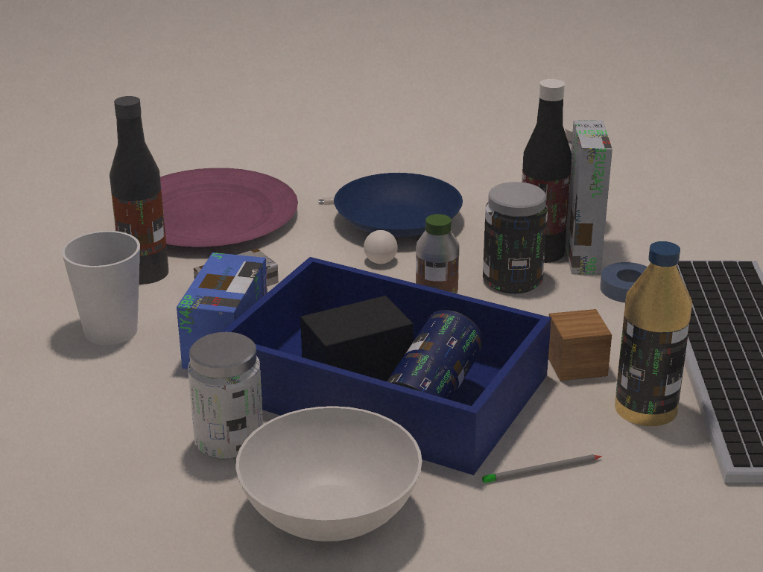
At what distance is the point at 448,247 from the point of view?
155.5cm

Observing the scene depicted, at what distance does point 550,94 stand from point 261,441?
0.587m

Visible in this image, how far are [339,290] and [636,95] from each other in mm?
860

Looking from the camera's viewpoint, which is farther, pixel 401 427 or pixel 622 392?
pixel 622 392

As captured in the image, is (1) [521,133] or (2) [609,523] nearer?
(2) [609,523]

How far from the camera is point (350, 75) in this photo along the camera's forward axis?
2.267 m

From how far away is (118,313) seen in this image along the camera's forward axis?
1500 mm

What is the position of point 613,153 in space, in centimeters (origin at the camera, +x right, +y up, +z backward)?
(34.7, 19.8, -198.3)

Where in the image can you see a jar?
[515,237]

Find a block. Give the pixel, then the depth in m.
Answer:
(579,345), 1.436 m

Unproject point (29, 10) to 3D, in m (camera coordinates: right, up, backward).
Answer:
(-0.685, 0.537, -2.577)

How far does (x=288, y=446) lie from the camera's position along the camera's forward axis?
51.13 inches

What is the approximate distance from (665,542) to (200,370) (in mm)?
469

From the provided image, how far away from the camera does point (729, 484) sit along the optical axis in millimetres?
1298

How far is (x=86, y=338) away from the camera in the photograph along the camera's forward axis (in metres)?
1.534

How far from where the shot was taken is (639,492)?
4.224 ft

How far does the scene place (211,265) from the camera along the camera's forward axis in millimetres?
1516

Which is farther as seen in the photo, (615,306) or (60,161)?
(60,161)

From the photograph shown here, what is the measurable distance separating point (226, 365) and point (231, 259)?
27.4cm
